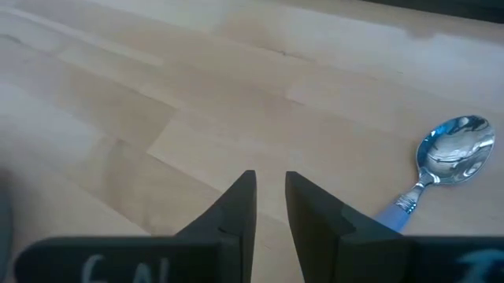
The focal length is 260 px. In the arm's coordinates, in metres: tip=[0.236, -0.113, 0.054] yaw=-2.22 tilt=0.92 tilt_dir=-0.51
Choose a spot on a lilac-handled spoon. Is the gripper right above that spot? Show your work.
Lilac-handled spoon: pixel (441, 160)
Going straight down, the gripper lands at: (288, 223)
Error right in the image ~ 0.098 m
Error up in the image ~ 0.031 m
Image right, in the arm's axes = (cos(yaw), sin(yaw)) = (cos(-2.22), sin(-2.22)) = (-0.605, -0.797)
Image up, in the arm's axes = (-sin(yaw), cos(yaw)) = (0.797, -0.605)
Move = error right * image right + error up * image up = 0.098 * (-0.605, -0.797) + 0.031 * (0.797, -0.605) = (-0.035, -0.097) m
New position = tip + move = (0.236, -0.113) + (-0.035, -0.097) = (0.201, -0.210) m
Length of the move = sqrt((-0.035)**2 + (-0.097)**2) = 0.103 m
Lined up (within 0.02 m)? 0.103 >= 0.02, so no
